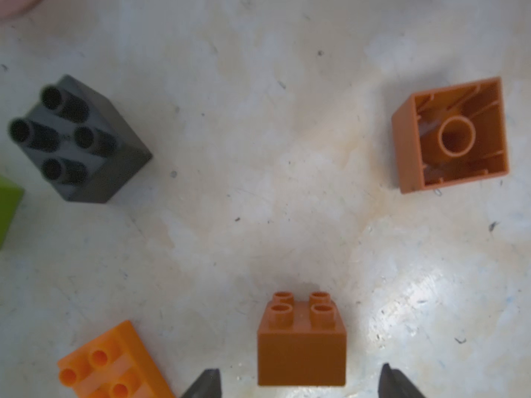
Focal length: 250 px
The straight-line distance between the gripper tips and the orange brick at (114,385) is 8 cm.
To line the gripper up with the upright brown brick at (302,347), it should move 0 cm to the right and 2 cm up.
